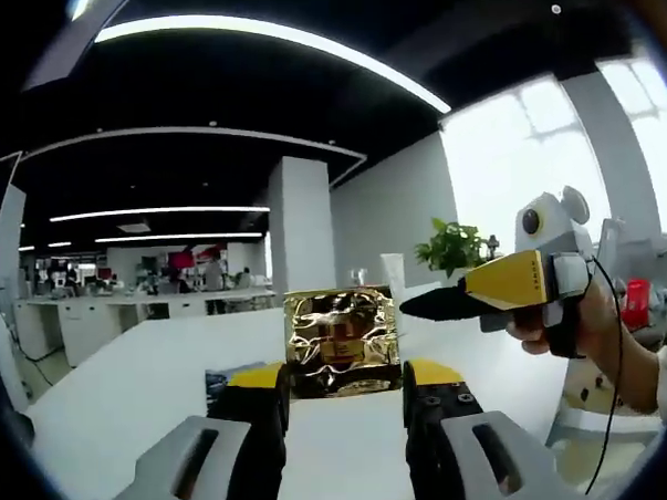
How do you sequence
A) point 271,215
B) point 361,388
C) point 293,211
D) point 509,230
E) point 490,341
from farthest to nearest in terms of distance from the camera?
point 271,215
point 293,211
point 509,230
point 490,341
point 361,388

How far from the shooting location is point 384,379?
0.10 m

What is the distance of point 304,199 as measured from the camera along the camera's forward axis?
3.11 m

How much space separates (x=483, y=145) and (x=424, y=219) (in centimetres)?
117.2

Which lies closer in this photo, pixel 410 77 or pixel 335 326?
pixel 335 326

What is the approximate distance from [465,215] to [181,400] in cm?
266.1

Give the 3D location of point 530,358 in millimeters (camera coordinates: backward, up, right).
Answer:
(-235, -165, 303)

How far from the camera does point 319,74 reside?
183.6 centimetres

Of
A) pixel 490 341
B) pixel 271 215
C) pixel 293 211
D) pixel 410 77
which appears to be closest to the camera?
pixel 490 341

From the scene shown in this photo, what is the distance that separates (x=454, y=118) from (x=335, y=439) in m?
3.06

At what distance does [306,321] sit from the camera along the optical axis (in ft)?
0.40

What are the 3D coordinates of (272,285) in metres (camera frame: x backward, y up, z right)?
(-3.273, -0.513, -0.877)

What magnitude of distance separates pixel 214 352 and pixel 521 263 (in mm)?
569

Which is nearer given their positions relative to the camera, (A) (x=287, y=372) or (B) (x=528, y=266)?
(B) (x=528, y=266)

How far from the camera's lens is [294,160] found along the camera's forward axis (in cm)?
310.2

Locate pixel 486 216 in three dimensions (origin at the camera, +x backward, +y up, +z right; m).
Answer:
(-2.022, 0.360, 1.560)

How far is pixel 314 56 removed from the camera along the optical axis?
160.8 centimetres

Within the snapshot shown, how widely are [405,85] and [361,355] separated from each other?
90.60 inches

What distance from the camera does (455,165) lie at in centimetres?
229.7

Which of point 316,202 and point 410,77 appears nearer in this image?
point 410,77

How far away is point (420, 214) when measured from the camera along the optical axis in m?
2.72

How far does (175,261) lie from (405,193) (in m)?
4.43

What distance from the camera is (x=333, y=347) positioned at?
0.372ft
